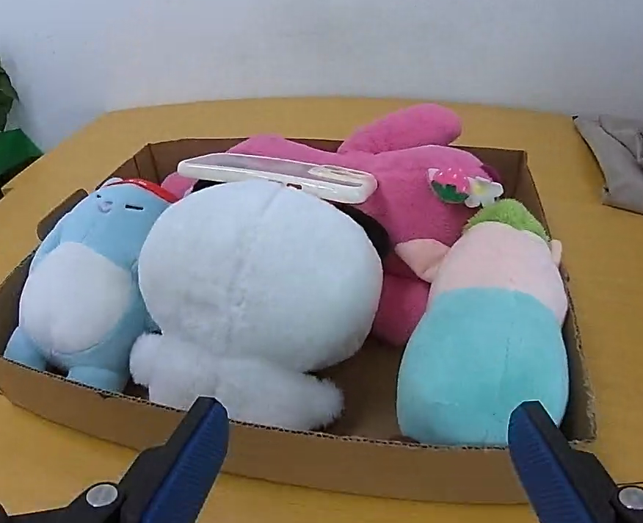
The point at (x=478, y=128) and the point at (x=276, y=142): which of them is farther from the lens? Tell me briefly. The point at (x=478, y=128) lies farther out.
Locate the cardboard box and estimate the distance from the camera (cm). (x=291, y=452), 23 cm
